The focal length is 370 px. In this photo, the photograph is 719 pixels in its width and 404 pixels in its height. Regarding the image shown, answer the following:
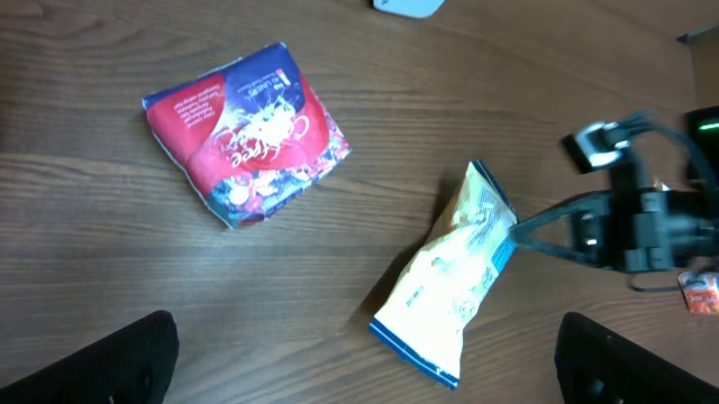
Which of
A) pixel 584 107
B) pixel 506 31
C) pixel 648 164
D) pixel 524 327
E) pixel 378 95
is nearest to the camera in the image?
pixel 378 95

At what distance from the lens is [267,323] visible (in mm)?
342

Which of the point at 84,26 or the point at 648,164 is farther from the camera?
the point at 648,164

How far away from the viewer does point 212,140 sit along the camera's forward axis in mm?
281

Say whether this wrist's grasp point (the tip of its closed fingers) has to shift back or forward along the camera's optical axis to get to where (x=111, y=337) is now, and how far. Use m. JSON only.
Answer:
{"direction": "back", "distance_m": 0.020}

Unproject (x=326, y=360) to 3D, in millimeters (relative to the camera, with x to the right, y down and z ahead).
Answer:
(-34, 158, 363)

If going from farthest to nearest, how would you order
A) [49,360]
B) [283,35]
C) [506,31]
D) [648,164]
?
[648,164] → [506,31] → [283,35] → [49,360]

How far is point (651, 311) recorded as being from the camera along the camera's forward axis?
0.633m

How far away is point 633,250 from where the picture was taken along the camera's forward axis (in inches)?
11.11

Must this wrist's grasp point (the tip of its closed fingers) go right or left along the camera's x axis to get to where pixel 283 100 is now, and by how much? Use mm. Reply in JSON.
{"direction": "left", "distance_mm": 64}

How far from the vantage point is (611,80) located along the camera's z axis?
667 millimetres

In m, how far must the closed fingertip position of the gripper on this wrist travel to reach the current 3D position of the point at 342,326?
0.295

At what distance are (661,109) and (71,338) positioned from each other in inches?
39.36

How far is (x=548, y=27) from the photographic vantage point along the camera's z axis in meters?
0.598

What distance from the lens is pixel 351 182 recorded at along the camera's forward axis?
399 millimetres

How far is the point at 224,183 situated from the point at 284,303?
0.445 ft

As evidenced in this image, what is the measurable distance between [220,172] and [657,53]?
0.923m

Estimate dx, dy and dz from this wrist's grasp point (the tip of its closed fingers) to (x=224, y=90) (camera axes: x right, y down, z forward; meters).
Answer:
(-0.108, -0.124, 0.196)

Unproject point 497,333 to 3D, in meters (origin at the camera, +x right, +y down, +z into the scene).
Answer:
(0.176, 0.169, 0.469)

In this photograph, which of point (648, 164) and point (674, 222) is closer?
point (674, 222)

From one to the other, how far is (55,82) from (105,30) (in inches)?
2.38

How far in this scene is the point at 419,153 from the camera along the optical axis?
1.466 feet

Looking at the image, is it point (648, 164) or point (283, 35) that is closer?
point (283, 35)

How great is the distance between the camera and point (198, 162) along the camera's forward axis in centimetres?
27.8

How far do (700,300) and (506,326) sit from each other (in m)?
0.477

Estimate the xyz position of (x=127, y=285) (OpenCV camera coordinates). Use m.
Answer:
(-0.190, 0.068, 0.296)

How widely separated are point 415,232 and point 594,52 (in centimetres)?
52.2
